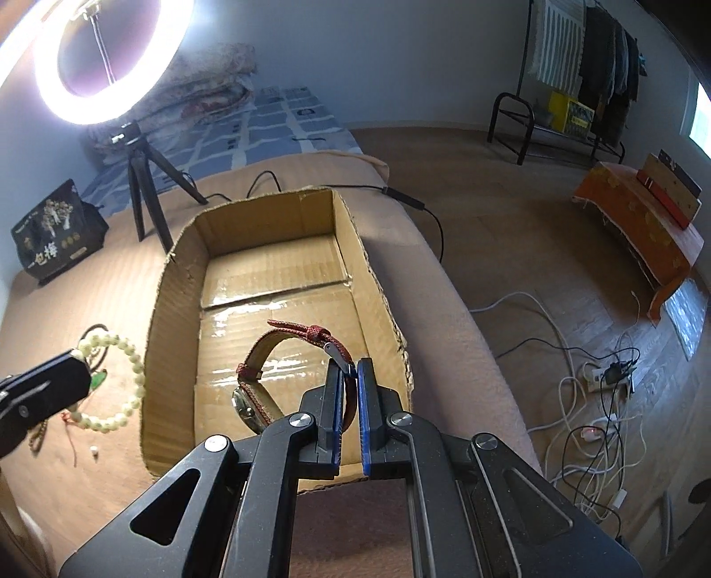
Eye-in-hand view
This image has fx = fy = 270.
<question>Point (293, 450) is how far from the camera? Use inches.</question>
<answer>Approx. 3 in.</answer>
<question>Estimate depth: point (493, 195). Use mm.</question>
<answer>Approx. 972 mm.</answer>
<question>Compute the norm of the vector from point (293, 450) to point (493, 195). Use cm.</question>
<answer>Approx. 118 cm.</answer>
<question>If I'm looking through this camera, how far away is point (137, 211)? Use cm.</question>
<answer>Approx. 31 cm.</answer>
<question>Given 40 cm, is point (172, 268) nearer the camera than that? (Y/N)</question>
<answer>Y.</answer>
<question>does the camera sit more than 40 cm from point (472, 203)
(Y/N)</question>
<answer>Y.</answer>
